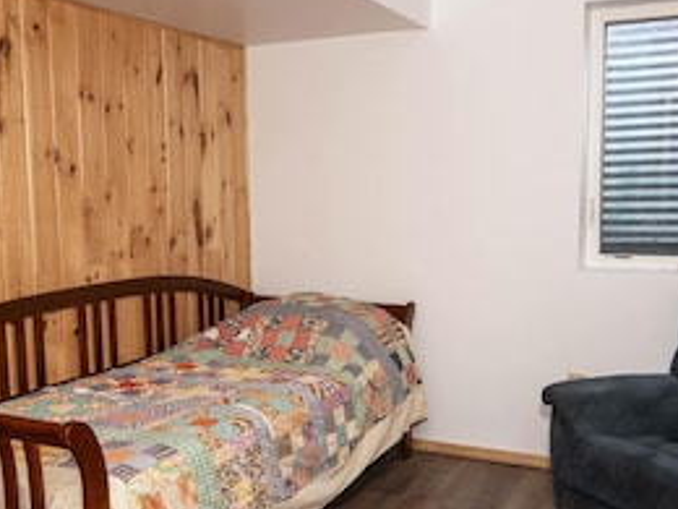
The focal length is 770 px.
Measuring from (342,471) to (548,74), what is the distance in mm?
1961

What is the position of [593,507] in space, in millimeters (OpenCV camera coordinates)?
(875, 866, 2564)

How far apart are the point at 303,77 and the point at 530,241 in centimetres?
146

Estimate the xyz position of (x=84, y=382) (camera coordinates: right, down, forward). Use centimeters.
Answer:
(-97, 49, 302)

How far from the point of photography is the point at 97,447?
1.90 meters

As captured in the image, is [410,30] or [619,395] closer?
[619,395]

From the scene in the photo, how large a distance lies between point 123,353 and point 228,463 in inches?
49.7

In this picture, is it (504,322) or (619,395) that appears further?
(504,322)

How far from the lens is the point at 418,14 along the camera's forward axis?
139 inches

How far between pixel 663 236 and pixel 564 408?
1.12m

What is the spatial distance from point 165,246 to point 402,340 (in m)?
1.20

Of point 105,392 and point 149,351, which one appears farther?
point 149,351

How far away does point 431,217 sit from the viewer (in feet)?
12.4

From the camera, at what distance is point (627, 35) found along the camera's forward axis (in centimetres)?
339

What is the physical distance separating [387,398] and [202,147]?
5.13 feet

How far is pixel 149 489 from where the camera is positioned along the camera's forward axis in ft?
6.82

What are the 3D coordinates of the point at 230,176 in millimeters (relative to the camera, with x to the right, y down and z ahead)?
(-557, -408, 4118)

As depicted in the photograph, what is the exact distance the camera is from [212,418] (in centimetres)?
250

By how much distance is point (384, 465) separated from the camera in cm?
370

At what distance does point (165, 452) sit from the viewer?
2.22 meters

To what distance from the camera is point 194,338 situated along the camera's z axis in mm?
3619
